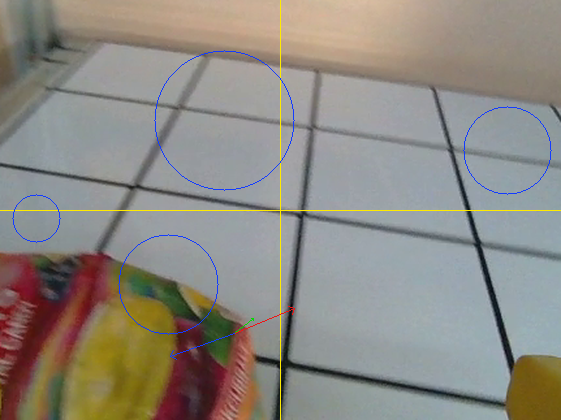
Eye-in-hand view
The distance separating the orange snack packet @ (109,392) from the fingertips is 0.078 m.
